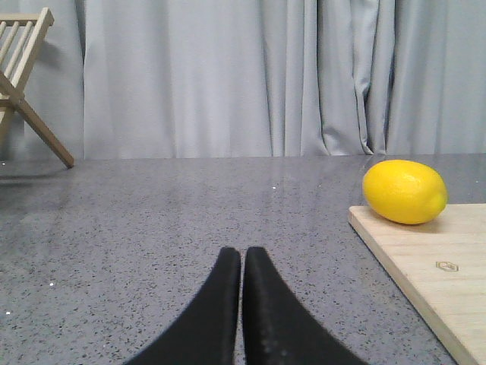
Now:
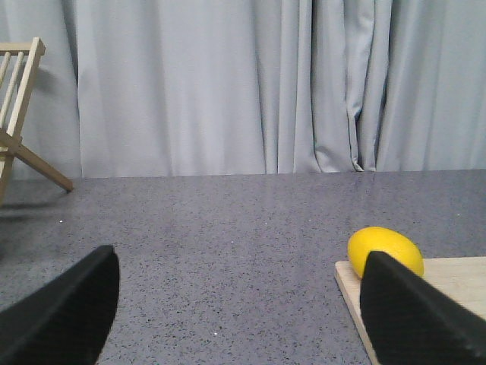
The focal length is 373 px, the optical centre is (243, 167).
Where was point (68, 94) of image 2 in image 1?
[74, 70]
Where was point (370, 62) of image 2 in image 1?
[376, 38]
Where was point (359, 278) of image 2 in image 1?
[377, 215]
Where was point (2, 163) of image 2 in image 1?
[2, 112]
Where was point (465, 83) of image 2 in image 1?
[472, 63]
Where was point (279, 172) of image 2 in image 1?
[286, 155]
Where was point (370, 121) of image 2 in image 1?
[378, 99]
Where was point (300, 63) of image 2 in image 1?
[306, 38]
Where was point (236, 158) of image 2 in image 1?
[242, 140]
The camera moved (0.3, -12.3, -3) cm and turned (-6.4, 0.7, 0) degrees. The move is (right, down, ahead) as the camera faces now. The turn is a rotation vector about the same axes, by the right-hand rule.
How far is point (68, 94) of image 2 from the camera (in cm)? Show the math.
Same point in image 1: (74, 70)
Lens distortion: small
With the camera's turn undone = (74, 70) rotated by (6.4, -0.7, 0) degrees = (62, 23)
Parallax in y = 23 - 94 = -71 px
Pixels from centre = 23 - 167 = -144 px
Depth = (focal length · move down - pixels from centre · move ahead) / parallax = (373 · (-12.3) - (-144) · (-3)) / (-71) = (-4587.9 - 432) / (-71) = -5019.9 / (-71) = 70.7 cm
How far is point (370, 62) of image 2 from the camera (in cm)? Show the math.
Same point in image 1: (376, 38)
Lens distortion: small
With the camera's turn undone = (376, 38) rotated by (6.4, -0.7, 0) degrees = (377, -10)
Parallax in y = -10 - 62 = -72 px
Pixels from centre = -10 - 167 = -177 px
Depth = (focal length · move down - pixels from centre · move ahead) / parallax = (373 · (-12.3) - (-177) · (-3)) / (-72) = (-4587.9 - 531) / (-72) = -5118.9 / (-72) = 71.1 cm
